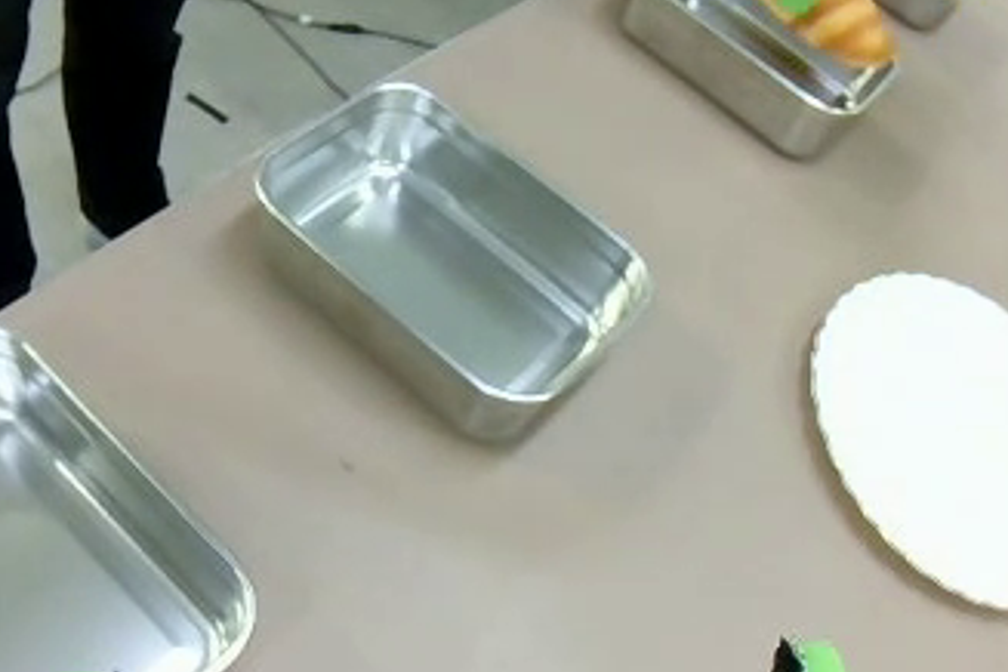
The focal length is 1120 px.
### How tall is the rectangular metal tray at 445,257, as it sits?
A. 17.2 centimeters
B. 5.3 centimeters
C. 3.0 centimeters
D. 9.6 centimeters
B. 5.3 centimeters

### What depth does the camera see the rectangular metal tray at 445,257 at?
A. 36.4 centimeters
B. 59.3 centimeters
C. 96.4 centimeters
B. 59.3 centimeters

